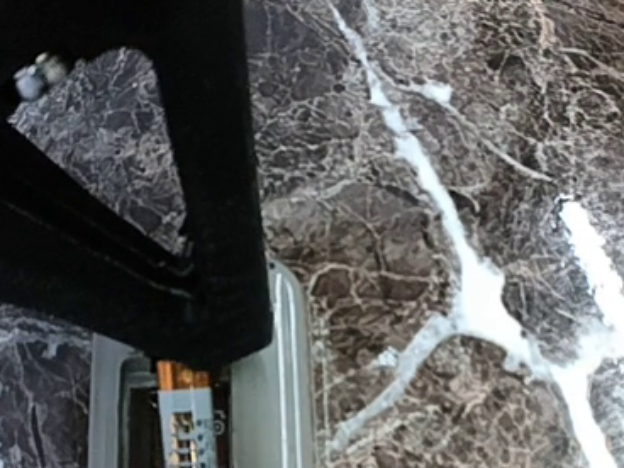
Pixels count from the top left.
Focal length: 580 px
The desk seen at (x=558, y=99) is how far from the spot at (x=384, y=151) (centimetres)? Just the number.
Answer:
4.8
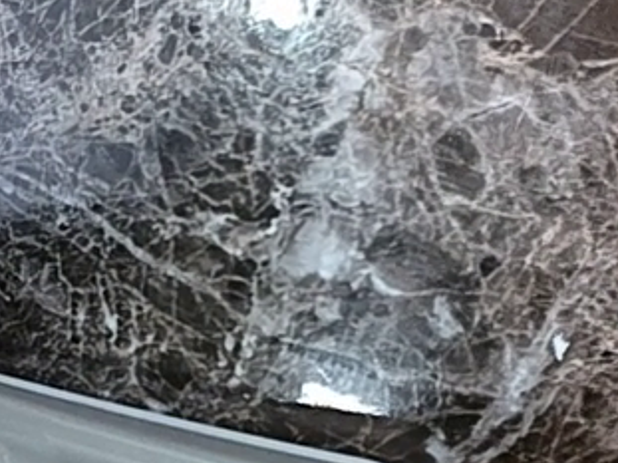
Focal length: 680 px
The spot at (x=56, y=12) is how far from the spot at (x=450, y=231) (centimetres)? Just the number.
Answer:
9.3
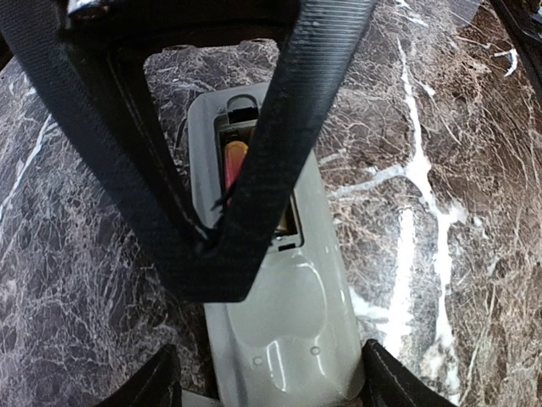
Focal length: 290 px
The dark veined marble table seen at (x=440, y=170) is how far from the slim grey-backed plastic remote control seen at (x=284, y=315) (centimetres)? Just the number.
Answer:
9.9
